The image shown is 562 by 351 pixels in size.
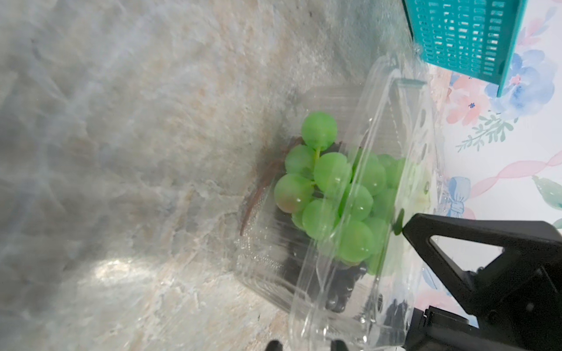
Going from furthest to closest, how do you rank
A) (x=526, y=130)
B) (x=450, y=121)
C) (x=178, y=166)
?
1. (x=450, y=121)
2. (x=526, y=130)
3. (x=178, y=166)

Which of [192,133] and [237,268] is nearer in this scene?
[192,133]

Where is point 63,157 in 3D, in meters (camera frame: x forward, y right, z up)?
(0.088, -0.060, 0.005)

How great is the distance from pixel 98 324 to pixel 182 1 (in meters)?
0.107

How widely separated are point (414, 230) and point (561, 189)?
0.687 metres

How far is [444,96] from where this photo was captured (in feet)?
2.015

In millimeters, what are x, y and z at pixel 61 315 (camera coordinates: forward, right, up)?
(94, -66, -40)

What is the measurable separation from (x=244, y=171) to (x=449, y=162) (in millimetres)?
709

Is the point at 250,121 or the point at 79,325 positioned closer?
the point at 79,325

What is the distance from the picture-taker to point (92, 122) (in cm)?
9.2

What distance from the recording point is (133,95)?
0.328ft

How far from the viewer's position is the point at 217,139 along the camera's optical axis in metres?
0.131

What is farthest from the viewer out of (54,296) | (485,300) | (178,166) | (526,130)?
(526,130)

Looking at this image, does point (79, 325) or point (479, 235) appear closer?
point (79, 325)

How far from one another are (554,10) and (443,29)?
1.916ft

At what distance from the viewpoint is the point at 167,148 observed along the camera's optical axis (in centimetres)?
11.2

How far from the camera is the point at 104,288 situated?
103 millimetres

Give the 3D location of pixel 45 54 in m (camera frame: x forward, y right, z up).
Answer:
(0.081, -0.059, 0.029)

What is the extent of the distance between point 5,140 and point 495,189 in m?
0.801

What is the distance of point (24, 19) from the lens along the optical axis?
0.254 feet

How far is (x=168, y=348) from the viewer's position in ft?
0.420

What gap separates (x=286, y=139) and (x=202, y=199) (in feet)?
0.205

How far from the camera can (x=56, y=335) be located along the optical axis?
0.094 metres
